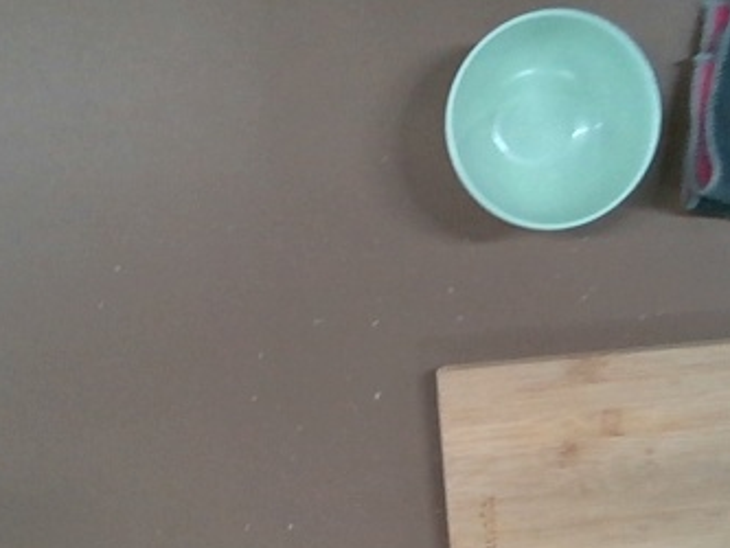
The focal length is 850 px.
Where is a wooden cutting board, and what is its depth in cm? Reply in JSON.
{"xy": [630, 511], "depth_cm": 56.0}
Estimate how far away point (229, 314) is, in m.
0.550
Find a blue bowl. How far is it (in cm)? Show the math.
Pixel: (555, 97)
Edge pixels: (474, 198), (631, 41)
Size in pixels = sqrt((631 - 474)^2 + (198 - 41)^2) = 222 px
Real size: about 12.1 cm
Depth = focal length * real size / size in pixels = 850 * 12.1 / 222 = 46.3 cm
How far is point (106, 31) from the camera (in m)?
0.515
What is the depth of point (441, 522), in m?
0.577
